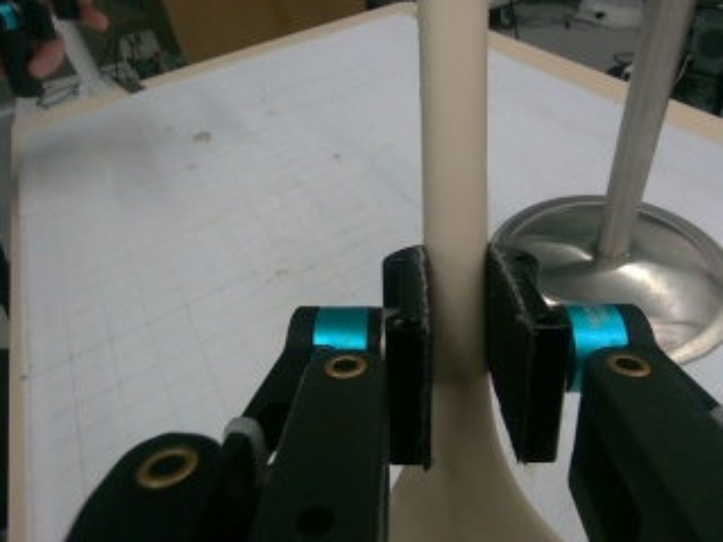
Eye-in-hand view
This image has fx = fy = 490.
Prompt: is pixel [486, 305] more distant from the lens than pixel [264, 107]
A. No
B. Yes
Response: A. No

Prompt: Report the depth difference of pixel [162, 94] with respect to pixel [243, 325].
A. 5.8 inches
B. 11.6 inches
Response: B. 11.6 inches

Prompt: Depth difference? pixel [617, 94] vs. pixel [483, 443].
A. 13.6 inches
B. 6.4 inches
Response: A. 13.6 inches

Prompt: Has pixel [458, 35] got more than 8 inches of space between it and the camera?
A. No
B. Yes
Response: A. No

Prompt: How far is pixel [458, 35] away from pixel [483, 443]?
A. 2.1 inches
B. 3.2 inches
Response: B. 3.2 inches

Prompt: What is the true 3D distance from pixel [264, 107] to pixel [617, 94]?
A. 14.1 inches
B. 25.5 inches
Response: A. 14.1 inches

